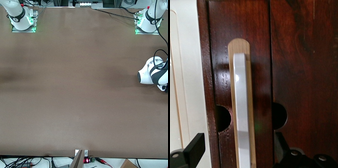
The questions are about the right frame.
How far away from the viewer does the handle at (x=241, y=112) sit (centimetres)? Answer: 16.0
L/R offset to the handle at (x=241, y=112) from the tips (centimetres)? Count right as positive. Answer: 0.4
